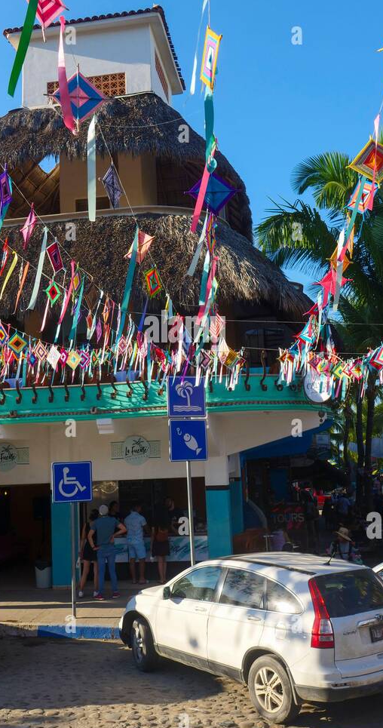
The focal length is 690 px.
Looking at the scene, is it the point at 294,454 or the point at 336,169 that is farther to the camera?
the point at 294,454

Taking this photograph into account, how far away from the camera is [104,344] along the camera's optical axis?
1579 cm

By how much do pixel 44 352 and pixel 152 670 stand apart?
7.19m

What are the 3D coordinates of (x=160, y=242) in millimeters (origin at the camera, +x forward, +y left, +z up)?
(15884, 723, 2803)

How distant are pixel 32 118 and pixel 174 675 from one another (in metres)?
15.1

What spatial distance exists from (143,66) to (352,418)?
32.0m

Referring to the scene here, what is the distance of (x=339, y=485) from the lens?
3046cm

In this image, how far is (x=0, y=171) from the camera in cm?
1912

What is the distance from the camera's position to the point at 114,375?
48.6 feet

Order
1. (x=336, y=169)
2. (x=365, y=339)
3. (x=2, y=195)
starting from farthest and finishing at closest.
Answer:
(x=365, y=339) > (x=336, y=169) > (x=2, y=195)

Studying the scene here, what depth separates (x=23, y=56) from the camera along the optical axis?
6340 millimetres

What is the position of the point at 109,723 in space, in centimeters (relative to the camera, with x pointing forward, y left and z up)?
(678, 81, -355)

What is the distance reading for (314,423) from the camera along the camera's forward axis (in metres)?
15.1

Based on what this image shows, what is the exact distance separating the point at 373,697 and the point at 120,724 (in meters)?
2.87

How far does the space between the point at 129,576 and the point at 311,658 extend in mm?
10090

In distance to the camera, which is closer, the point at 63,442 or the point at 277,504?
the point at 63,442

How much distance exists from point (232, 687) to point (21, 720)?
2.52 meters

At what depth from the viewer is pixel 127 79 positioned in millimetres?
20630

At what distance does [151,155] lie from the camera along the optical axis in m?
18.1

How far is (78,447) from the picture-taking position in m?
15.6

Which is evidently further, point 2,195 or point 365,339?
point 365,339

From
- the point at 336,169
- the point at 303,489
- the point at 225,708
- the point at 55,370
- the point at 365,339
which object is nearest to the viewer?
the point at 225,708

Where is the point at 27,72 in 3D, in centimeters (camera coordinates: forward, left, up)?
(2091, 499, 888)
